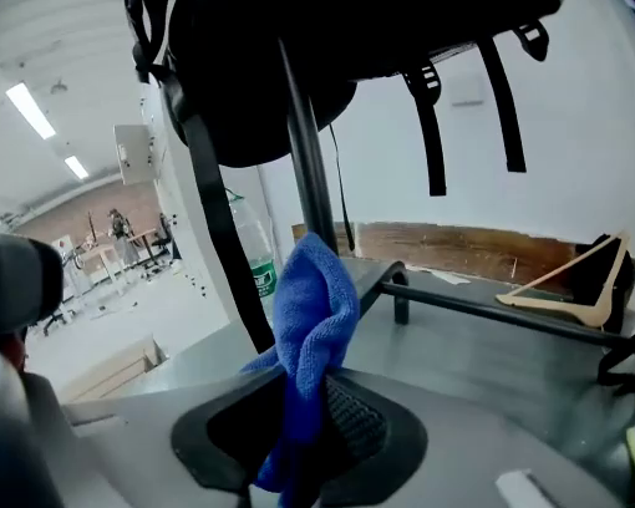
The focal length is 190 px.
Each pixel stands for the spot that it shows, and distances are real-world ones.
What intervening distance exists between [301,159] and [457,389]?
366 millimetres

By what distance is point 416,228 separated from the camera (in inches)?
22.03

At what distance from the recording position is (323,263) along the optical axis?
110 mm

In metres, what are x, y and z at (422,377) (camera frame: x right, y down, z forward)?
(0.175, 0.196, 0.246)

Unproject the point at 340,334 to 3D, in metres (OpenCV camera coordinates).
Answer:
(0.013, 0.044, 0.096)

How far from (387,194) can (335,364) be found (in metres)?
0.599

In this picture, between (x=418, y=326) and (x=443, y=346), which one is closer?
(x=443, y=346)

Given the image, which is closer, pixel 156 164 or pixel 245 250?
pixel 245 250

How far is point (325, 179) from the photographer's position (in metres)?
0.146

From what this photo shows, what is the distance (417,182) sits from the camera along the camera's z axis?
20.42 inches

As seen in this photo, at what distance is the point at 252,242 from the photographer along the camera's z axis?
0.361 m

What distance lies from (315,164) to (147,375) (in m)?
0.551

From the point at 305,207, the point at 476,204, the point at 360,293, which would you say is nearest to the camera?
the point at 305,207

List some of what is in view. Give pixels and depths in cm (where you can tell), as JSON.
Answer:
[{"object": "blue cloth", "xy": [315, 309], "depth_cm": 10.5}, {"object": "grey platform", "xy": [496, 379]}]

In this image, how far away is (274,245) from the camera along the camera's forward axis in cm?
104.1

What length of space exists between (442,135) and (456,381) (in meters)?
0.579

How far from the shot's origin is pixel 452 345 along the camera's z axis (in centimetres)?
28.8

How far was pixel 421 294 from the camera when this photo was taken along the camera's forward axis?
19.7 centimetres
